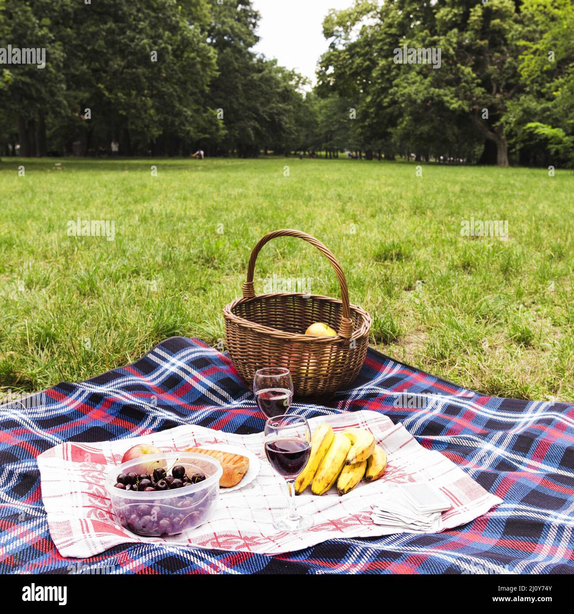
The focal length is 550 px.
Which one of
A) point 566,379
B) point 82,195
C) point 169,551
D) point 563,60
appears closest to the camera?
point 169,551

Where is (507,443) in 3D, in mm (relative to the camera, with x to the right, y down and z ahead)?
(1153, 713, 2896)

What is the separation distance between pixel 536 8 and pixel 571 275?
2346 centimetres

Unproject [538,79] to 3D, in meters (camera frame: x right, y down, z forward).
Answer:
(14.27, -12.89, 31.44)

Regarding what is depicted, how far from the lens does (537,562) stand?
1938 mm

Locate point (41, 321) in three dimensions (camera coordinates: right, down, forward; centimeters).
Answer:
(-184, 11, 415)

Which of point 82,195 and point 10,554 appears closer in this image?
point 10,554

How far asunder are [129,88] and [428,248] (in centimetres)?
2455

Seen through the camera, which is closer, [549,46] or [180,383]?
[180,383]

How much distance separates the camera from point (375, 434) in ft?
9.60

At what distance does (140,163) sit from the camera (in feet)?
101

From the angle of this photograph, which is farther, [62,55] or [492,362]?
[62,55]

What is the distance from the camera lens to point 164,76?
28.8 m

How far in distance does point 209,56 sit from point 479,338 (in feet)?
98.4

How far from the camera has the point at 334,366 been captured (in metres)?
3.29

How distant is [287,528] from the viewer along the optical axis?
86.7 inches

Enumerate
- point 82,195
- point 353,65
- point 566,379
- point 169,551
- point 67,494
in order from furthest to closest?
point 353,65
point 82,195
point 566,379
point 67,494
point 169,551

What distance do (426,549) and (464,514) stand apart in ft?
1.17

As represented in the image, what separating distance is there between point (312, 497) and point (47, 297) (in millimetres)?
3344

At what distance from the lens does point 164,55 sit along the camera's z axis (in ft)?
87.2

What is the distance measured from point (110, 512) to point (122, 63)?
1093 inches

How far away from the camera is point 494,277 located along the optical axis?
5.62 metres

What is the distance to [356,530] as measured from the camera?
222cm
